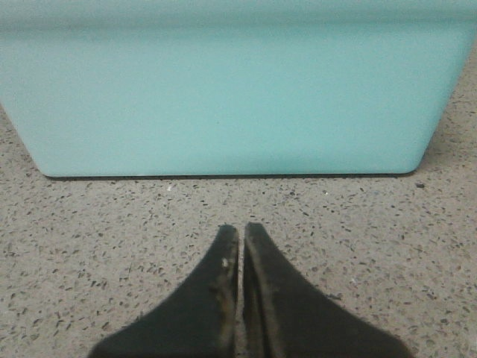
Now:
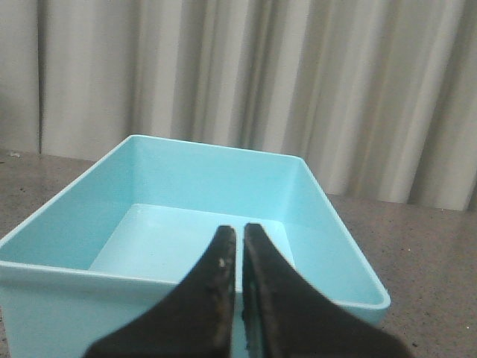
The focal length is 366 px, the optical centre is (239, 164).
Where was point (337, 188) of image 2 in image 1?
out of view
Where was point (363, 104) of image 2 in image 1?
out of view
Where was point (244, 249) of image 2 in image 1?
moved
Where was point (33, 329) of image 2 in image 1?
[34, 92]
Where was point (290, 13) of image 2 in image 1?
out of view
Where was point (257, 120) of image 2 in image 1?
out of view
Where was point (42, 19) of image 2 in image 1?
out of view
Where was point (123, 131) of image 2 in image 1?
out of view
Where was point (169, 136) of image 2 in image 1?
out of view
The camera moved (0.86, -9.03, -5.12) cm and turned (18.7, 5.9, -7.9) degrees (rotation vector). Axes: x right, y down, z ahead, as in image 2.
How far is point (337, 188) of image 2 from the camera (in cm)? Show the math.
In image 1: out of view, so can't triangulate
Estimated depth ~ 69.9 cm
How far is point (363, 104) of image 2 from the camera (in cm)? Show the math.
In image 1: out of view, so can't triangulate
Estimated depth ~ 64.7 cm
